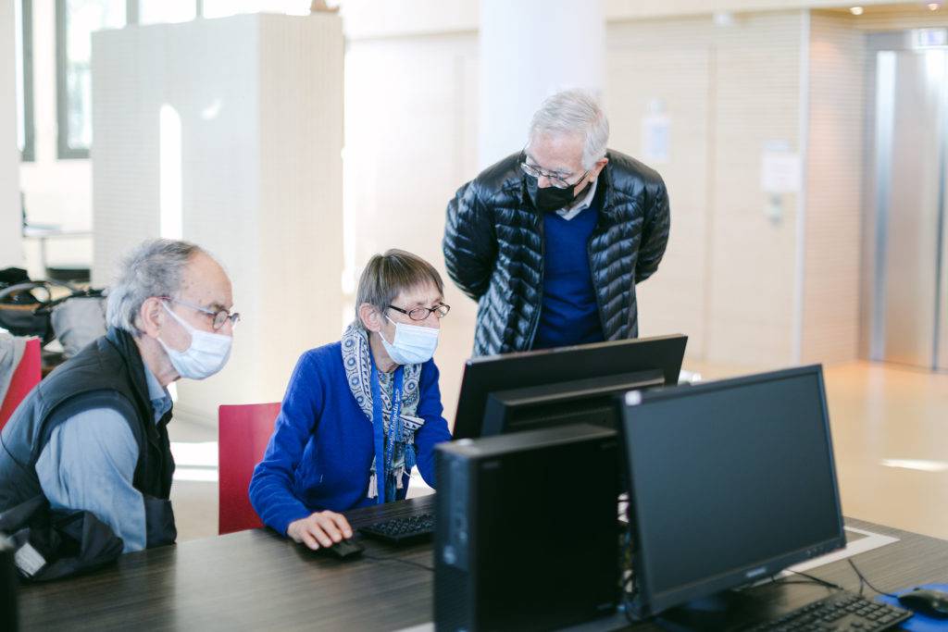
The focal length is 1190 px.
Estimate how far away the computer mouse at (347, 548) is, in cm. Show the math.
Edges: (328, 553), (361, 543)
Physical span: about 6.6 cm
Apparent span = sqrt((361 - 328)^2 + (553 - 543)^2) = 34 px
Distance = focal length * physical span / apparent span = 1190 * 6.6 / 34 = 231.0 cm
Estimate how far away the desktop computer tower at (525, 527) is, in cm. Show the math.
Edges: (525, 432), (525, 631)
Physical span: about 30.8 cm
Apparent span = 631 - 432 = 199 px
Distance = focal length * physical span / apparent span = 1190 * 30.8 / 199 = 184.2 cm
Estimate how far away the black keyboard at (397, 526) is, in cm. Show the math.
Edges: (361, 534), (435, 522)
Physical span: about 15.2 cm
Apparent span = sqrt((435 - 361)^2 + (534 - 522)^2) = 75 px
Distance = focal length * physical span / apparent span = 1190 * 15.2 / 75 = 241.2 cm
